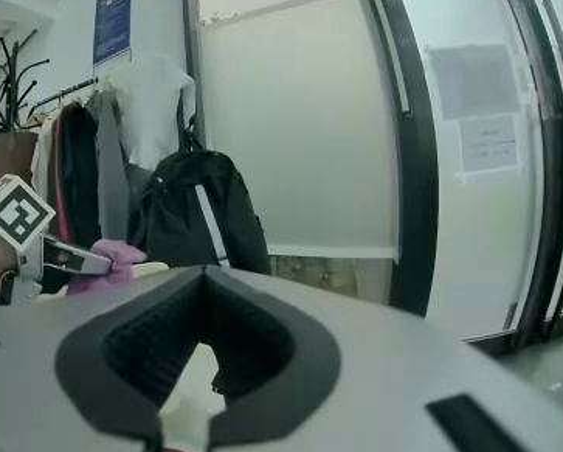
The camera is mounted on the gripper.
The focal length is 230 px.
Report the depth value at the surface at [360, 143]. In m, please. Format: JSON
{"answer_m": 1.000}
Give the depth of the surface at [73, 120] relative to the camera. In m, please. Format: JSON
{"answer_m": 0.510}
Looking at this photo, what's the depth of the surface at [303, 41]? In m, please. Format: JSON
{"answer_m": 0.895}
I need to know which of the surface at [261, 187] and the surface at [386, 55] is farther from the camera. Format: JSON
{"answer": "surface at [261, 187]"}
